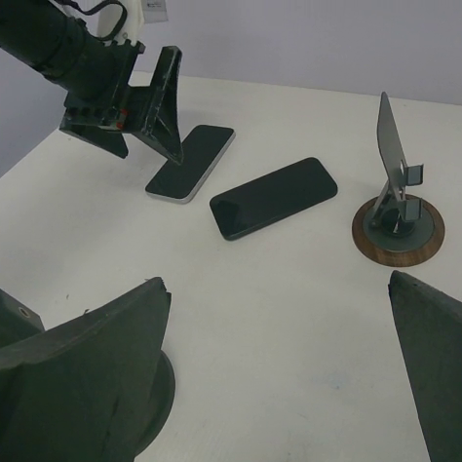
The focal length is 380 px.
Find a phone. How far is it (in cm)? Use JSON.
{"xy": [285, 192], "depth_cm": 45.5}
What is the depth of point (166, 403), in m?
0.330
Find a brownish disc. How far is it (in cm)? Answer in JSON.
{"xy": [384, 257], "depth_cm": 37.8}
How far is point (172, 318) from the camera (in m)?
0.389
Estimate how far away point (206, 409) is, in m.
0.328
